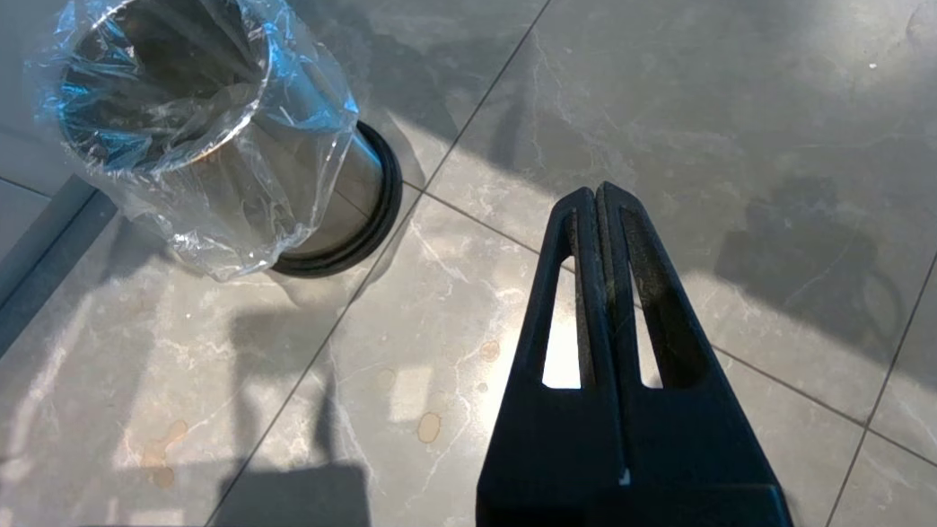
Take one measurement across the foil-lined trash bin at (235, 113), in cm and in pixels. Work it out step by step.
Actual span ≈ 22.6 cm
Opposite edges: (121, 209), (319, 44)
Span in pixels = √((319 - 121)² + (209 - 44)²) = 258 px
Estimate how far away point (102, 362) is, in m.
0.714
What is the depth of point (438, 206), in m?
0.738
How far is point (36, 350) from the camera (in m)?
0.725
